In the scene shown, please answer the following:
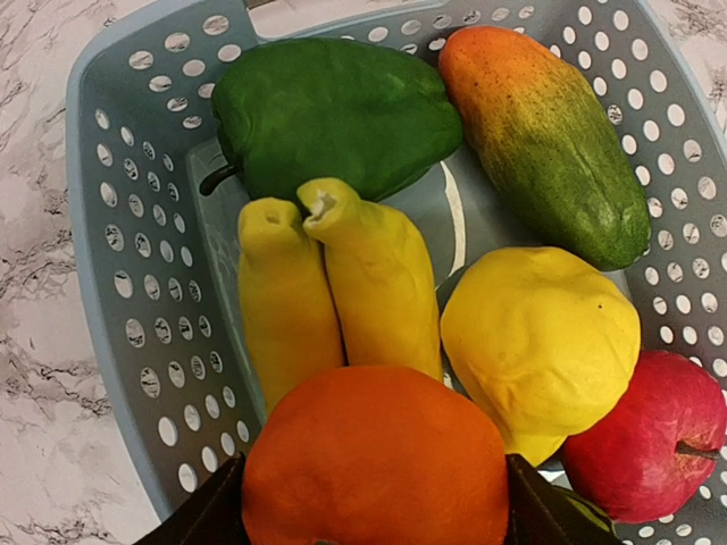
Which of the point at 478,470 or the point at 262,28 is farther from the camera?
the point at 262,28

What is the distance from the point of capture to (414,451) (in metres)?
0.075

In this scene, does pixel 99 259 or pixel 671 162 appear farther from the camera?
pixel 671 162

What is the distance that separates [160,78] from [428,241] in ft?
0.425

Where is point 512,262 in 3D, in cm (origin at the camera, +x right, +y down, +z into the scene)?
(4.7, -0.6, 12.1)

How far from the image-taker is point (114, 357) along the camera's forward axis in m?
0.082

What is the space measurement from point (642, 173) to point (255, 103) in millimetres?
156

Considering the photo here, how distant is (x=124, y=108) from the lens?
0.374 feet

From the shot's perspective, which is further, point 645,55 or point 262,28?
point 262,28

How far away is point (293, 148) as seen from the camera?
107 mm

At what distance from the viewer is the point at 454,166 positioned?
16.9 cm

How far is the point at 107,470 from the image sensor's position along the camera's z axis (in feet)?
0.521

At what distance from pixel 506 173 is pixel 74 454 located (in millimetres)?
261

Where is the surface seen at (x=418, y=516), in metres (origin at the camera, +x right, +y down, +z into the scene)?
(0.010, 0.047, 0.066)

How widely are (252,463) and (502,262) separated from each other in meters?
0.096

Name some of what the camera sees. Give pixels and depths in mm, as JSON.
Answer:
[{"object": "green-and-orange fruit", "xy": [545, 148], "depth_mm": 117}, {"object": "yellow lemon-like fruit", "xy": [540, 341], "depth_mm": 99}, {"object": "green pepper", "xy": [329, 114], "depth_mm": 110}, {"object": "red apple", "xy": [653, 437], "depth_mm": 101}]

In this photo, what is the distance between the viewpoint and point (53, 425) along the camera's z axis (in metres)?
0.160

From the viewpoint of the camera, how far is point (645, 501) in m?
0.101
